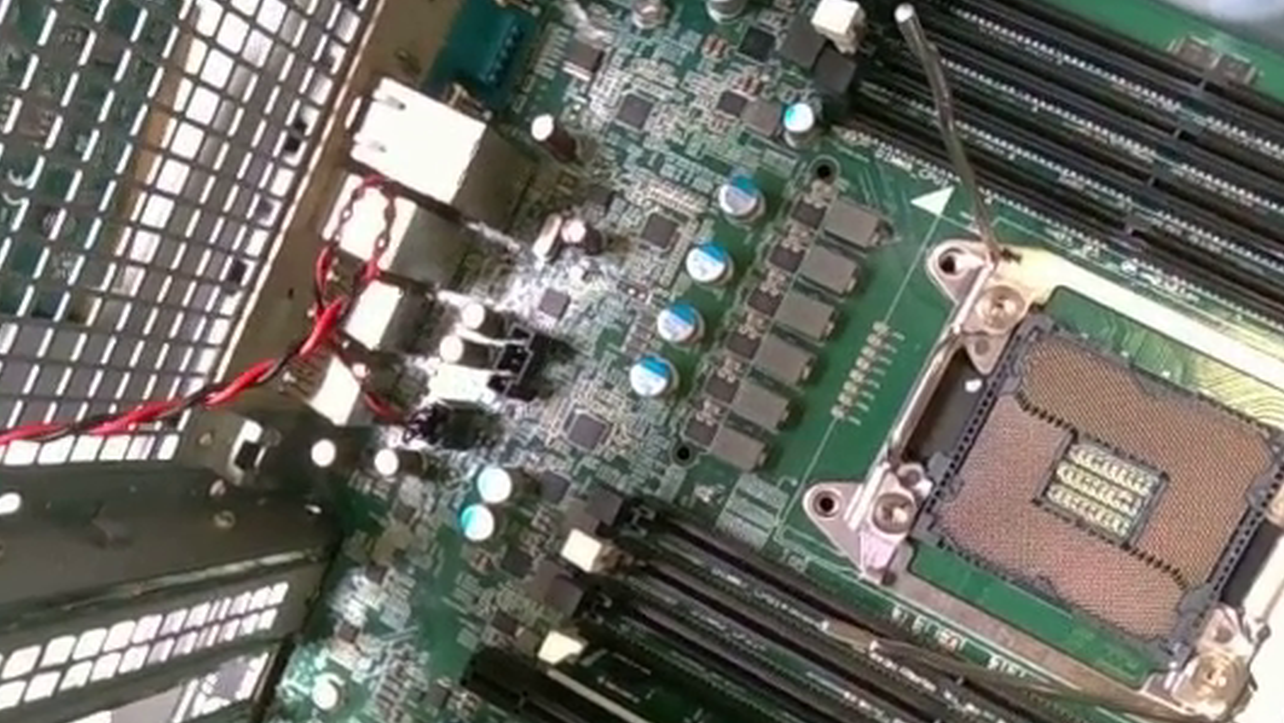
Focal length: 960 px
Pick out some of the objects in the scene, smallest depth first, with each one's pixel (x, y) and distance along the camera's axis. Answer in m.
1. cylindrical capacitor: [801, 122], 0.193 m
2. cylindrical capacitor: [741, 199], 0.195 m
3. cylindrical capacitor: [707, 264], 0.196 m
4. cylindrical capacitor: [678, 322], 0.198 m
5. cylindrical capacitor: [547, 131], 0.198 m
6. cylindrical capacitor: [651, 376], 0.199 m
7. cylindrical capacitor: [477, 523], 0.208 m

